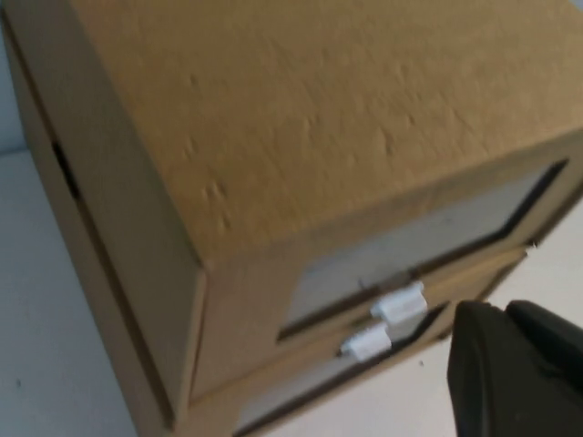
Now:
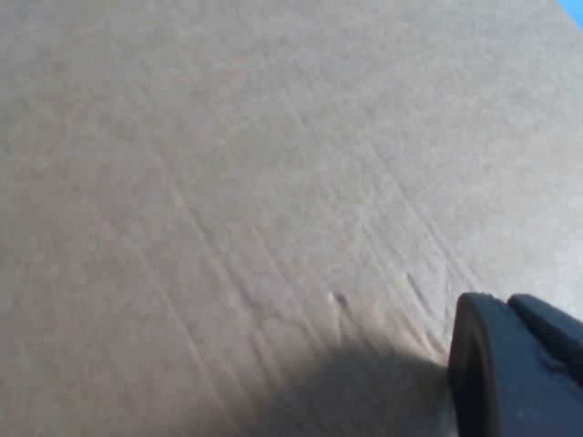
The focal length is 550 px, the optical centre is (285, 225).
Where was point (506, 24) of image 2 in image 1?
out of view
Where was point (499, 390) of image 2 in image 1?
on the gripper
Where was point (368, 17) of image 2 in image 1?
out of view
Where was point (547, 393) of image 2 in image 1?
on the gripper
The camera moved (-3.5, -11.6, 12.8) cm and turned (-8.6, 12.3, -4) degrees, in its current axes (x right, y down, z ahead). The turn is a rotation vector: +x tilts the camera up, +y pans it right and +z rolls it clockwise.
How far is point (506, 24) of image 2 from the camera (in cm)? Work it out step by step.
In image 1: out of view, so can't triangulate
Depth by eye ≈ 22.8 cm
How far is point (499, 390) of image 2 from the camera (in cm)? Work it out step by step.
In image 1: it moves with the camera, so can't triangulate
Depth by eye ≈ 8.1 cm
